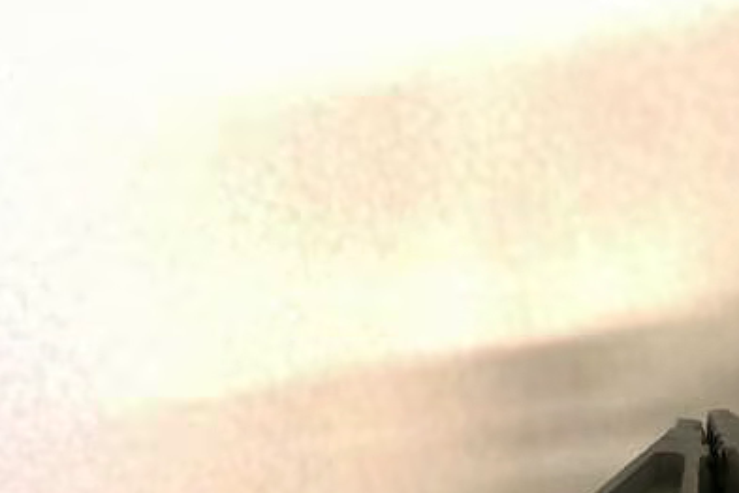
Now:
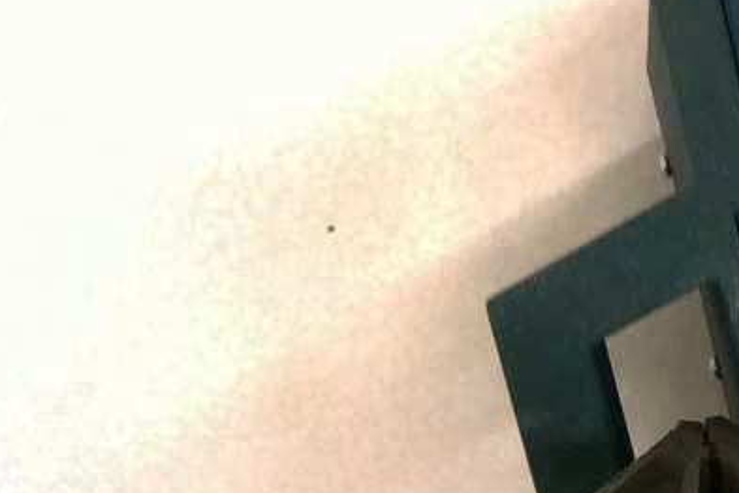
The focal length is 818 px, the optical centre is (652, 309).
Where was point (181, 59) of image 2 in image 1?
out of view
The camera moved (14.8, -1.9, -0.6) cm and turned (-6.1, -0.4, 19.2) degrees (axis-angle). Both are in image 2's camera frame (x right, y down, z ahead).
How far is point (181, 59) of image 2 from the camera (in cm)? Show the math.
Same point in image 1: out of view, so can't triangulate
Depth by eye ≈ 19.1 cm
